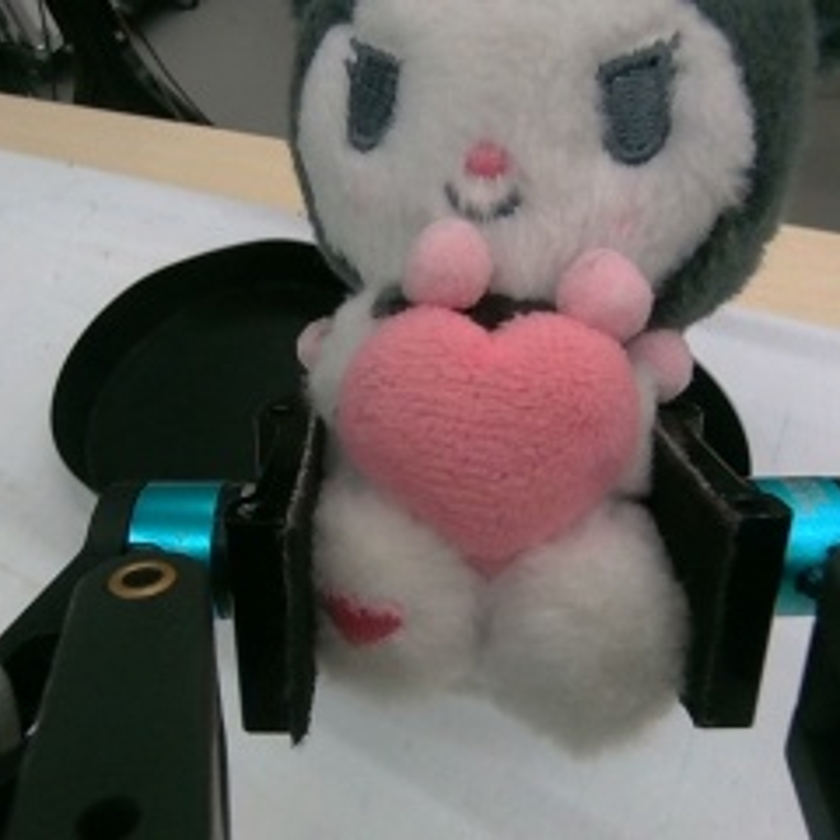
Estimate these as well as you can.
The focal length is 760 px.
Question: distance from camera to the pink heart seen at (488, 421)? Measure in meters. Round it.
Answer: 0.08 m

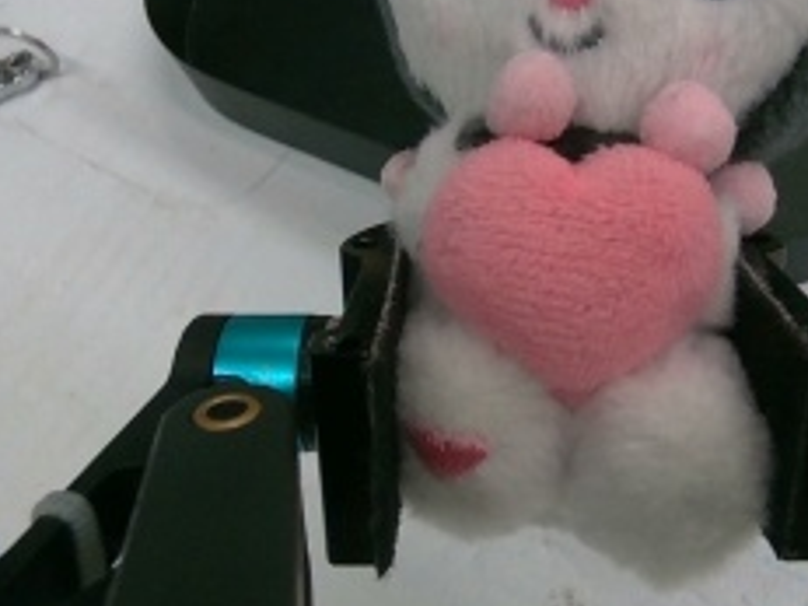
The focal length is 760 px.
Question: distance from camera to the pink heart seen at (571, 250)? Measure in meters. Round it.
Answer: 0.07 m

